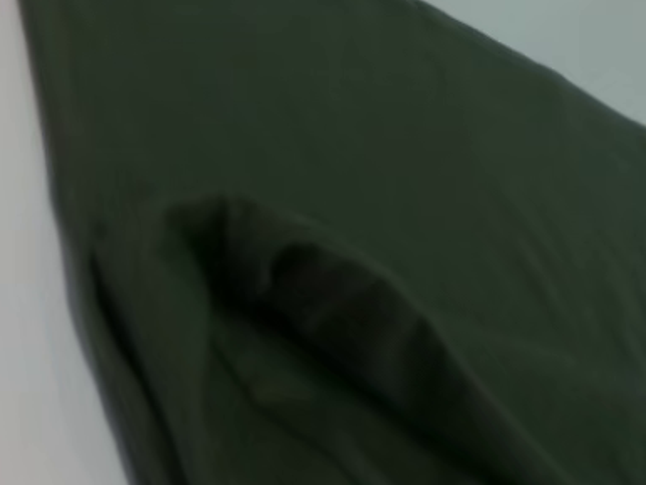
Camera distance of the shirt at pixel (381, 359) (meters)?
About 0.293 meters.
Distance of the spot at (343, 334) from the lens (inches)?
It's roughly 11.4 inches from the lens.
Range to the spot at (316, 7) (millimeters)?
Around 467 millimeters.
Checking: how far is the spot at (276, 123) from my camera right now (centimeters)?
Approximately 36.9 centimeters.
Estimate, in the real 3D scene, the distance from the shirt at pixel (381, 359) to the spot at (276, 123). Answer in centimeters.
Around 11.3 centimeters, point to point.
